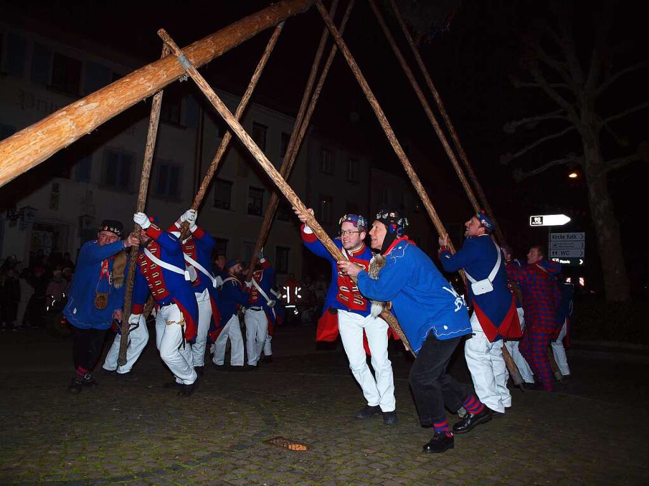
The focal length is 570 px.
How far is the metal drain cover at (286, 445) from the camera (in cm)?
484.0
